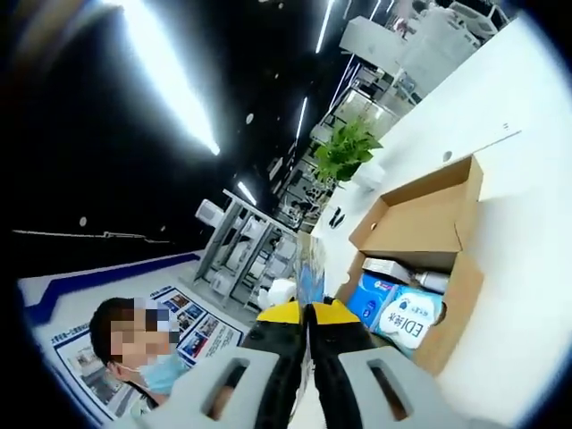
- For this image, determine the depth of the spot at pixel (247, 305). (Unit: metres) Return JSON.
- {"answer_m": 2.54}
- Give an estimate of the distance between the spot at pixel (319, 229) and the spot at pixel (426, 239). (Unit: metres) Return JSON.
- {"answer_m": 1.41}
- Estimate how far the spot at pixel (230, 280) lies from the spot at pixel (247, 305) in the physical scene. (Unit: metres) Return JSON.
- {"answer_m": 0.51}
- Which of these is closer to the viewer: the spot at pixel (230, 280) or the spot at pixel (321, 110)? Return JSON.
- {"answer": "spot at pixel (230, 280)"}
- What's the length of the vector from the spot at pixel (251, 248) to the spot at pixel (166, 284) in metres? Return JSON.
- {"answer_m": 1.25}
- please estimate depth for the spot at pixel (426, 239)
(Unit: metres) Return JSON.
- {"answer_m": 0.23}
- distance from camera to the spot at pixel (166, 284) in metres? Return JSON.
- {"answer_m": 1.74}
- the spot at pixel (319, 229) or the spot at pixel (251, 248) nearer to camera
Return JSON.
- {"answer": "spot at pixel (319, 229)"}
